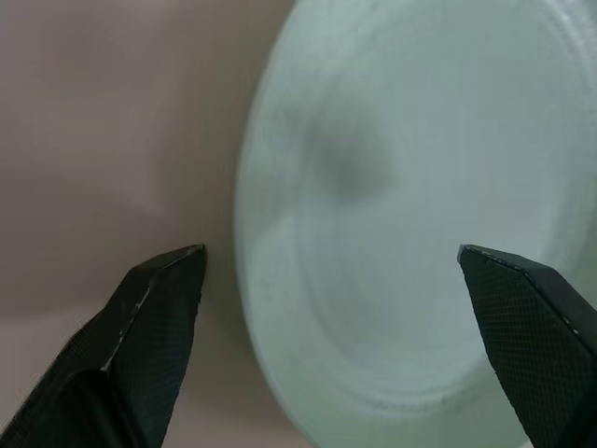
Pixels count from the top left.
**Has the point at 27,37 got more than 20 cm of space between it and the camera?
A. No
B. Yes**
A. No

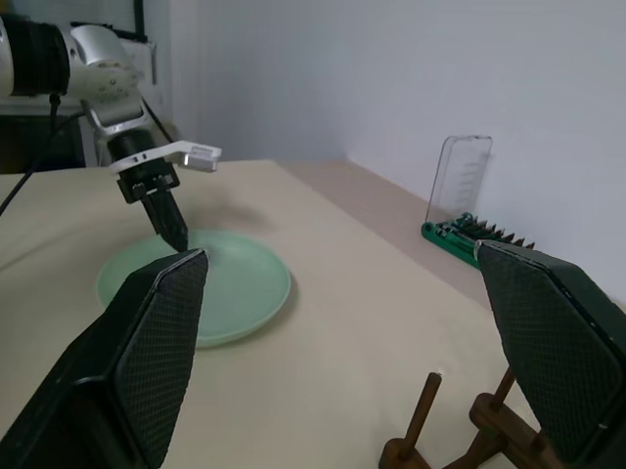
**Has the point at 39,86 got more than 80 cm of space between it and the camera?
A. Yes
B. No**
B. No

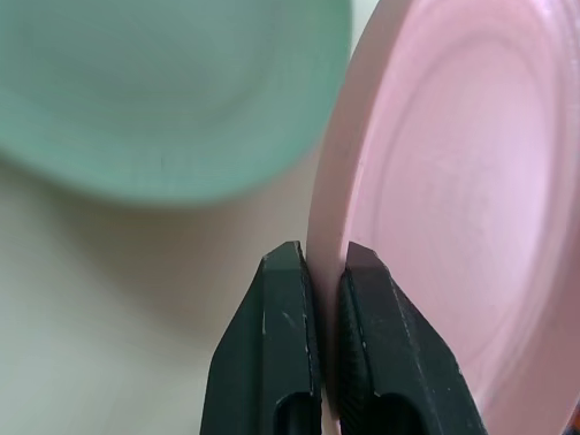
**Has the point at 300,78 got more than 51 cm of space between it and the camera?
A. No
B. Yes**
A. No

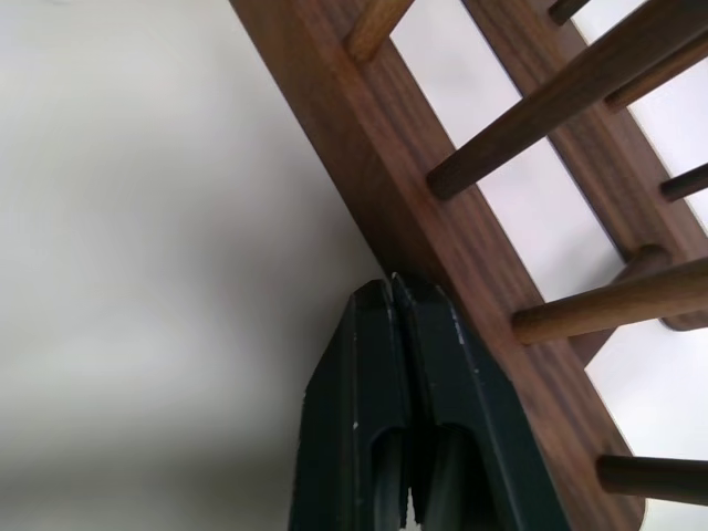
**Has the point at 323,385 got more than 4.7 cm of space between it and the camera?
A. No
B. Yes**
B. Yes

